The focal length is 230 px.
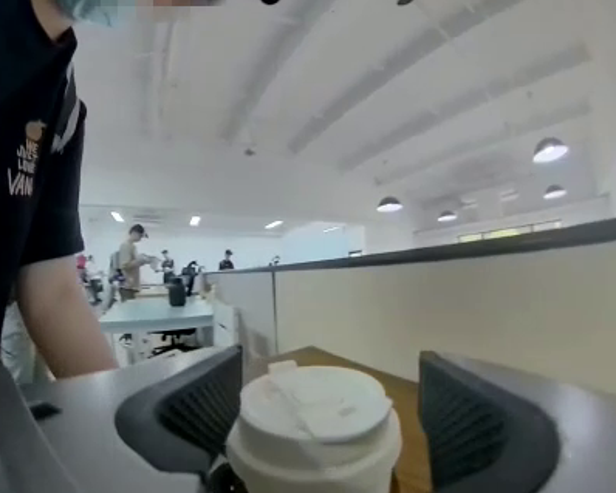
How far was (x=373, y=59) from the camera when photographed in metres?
2.537

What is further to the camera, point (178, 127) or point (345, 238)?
point (345, 238)

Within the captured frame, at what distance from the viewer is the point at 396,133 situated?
4.107 metres

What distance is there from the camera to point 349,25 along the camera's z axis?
2014mm

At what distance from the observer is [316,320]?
29.67 inches

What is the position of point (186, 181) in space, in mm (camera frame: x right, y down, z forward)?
(-2466, -1287, 4361)

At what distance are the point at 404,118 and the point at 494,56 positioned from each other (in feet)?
6.082

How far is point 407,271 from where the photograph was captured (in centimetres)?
46.8

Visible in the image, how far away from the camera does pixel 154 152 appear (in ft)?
13.361

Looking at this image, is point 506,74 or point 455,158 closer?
point 506,74

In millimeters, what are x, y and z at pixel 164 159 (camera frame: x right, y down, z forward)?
(-2909, -1711, 4173)

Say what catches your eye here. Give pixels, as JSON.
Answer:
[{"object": "white lid", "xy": [313, 413]}]

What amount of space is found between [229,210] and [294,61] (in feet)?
10.161

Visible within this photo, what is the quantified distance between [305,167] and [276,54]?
2.847 m

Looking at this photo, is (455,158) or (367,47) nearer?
(367,47)

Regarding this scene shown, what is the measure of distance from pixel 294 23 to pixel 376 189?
4363 millimetres

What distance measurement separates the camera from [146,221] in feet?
15.730

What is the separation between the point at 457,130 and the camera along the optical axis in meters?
3.618
